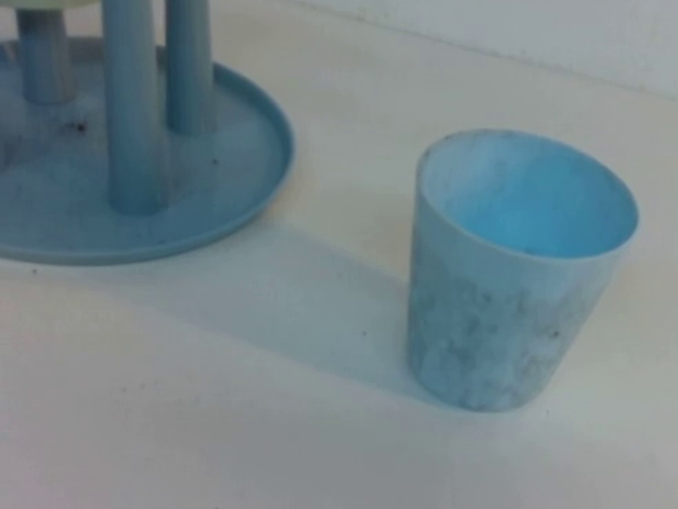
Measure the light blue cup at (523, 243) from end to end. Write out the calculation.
Physical span ~ 10.5 cm
Opposite edges: (511, 407), (532, 135)
Span in pixels = sqrt((532 - 511)**2 + (407 - 135)**2) = 273 px
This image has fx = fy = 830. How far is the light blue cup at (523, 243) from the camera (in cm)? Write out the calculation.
Distance = focal length * physical span / span in pixels = 830 * 10.5 / 273 = 31.9 cm
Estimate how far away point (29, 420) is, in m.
0.287
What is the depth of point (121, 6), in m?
0.315
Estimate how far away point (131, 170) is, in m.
0.359
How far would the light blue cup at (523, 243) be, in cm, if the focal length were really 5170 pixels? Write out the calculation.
Distance = focal length * physical span / span in pixels = 5170 * 10.5 / 273 = 198.8 cm
